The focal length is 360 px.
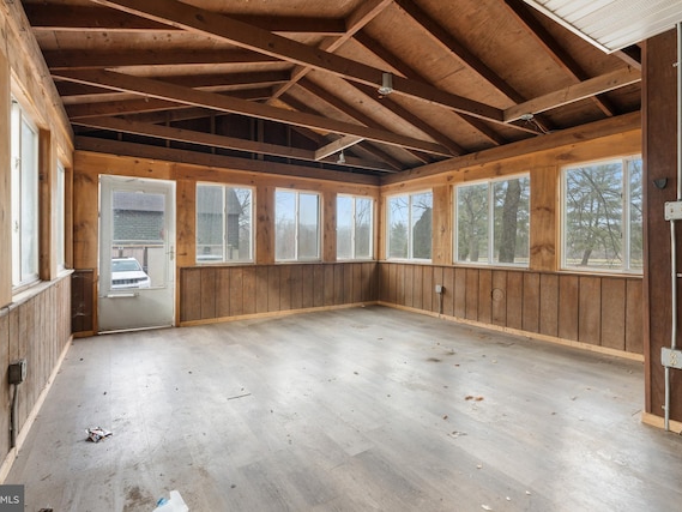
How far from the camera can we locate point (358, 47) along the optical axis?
12.9 feet

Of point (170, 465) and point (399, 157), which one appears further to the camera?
point (399, 157)

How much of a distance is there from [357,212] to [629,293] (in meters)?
4.43

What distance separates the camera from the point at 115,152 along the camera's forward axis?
4762 mm

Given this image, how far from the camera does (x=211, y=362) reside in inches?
146

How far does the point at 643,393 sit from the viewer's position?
3.12m

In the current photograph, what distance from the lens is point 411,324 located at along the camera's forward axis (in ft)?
18.5

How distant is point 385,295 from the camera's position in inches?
288

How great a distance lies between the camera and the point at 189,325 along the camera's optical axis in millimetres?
5262

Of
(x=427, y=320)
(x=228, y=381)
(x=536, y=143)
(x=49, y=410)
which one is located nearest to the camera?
(x=49, y=410)

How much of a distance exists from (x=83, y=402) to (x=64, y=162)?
2979 mm

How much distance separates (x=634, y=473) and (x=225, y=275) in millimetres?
5026

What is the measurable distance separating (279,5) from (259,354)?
3.40m

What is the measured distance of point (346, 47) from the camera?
3981mm

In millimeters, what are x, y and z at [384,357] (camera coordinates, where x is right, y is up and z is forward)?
(468, -1116, 3979)

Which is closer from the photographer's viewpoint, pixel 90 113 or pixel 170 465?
pixel 170 465

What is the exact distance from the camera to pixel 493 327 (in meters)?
5.35

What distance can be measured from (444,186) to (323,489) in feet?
17.2

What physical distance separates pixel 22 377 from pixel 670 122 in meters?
4.33

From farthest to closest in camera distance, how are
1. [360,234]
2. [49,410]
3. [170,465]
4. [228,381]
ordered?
[360,234]
[228,381]
[49,410]
[170,465]

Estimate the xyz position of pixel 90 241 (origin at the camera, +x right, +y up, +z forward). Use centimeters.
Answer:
(-329, 19, 459)

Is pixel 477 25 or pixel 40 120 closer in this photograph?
pixel 40 120

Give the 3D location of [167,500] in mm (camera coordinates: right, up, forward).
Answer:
(-827, -1162, 1678)
